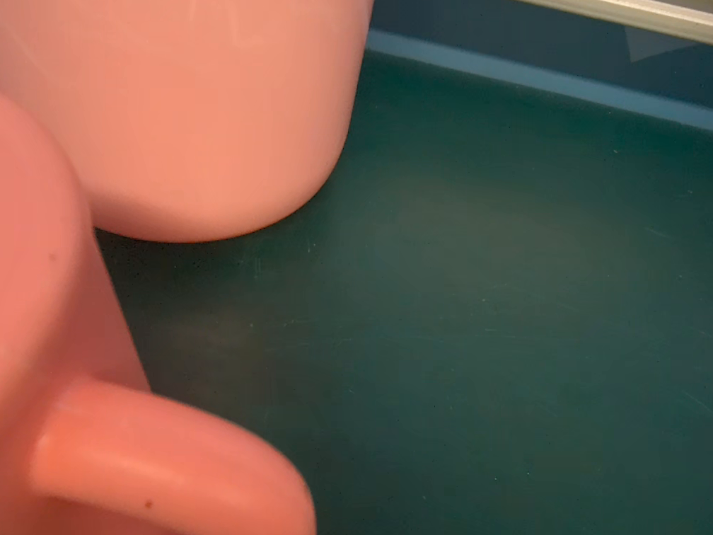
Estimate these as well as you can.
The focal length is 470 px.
Depth-wise, of the pink lidded bucket at [151, 54] and point [295, 111], the nearer is the pink lidded bucket at [151, 54].
Point [100, 448] and point [569, 291] are 21.6cm apart.
Ranking point [569, 291] and point [42, 504] by depth, the farther comes out as point [569, 291].
The depth of point [100, 448] is 6.3cm.
